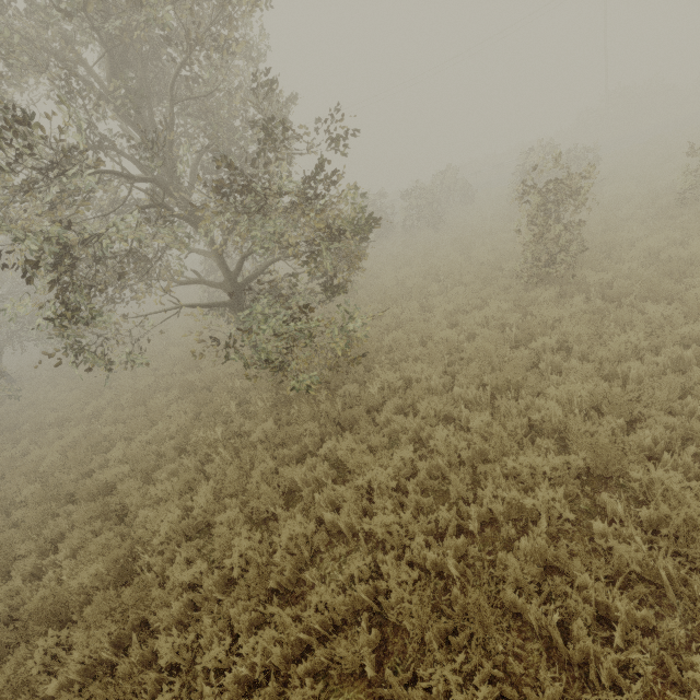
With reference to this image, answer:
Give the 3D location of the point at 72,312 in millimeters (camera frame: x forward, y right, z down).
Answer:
(5906, -4679, -637)

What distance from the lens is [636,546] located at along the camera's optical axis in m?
3.68

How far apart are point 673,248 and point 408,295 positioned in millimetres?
7190

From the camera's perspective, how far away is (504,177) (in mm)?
28219

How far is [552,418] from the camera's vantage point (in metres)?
5.29

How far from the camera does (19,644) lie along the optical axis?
537cm

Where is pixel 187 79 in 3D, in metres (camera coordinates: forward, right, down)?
(7.25, -3.36, -5.61)

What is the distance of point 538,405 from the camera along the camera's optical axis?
5770mm

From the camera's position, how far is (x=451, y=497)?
4898 millimetres

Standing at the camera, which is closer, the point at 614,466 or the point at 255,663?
the point at 255,663

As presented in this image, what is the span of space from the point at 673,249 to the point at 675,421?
234 inches

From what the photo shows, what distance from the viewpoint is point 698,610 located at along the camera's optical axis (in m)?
3.28

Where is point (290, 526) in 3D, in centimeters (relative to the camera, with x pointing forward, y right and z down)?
(487, -83, 246)

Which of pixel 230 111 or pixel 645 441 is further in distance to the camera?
pixel 230 111

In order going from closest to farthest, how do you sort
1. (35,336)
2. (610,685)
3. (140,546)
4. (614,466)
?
(610,685)
(614,466)
(140,546)
(35,336)

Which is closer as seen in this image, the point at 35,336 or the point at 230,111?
the point at 230,111

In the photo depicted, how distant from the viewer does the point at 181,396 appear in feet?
37.0

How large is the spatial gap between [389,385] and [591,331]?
405 cm

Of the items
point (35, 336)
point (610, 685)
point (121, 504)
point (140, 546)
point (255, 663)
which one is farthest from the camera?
point (35, 336)

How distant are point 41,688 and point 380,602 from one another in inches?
175

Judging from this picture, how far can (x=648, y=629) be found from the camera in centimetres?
328

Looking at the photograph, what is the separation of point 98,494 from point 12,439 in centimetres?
739

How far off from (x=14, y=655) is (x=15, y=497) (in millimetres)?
5834
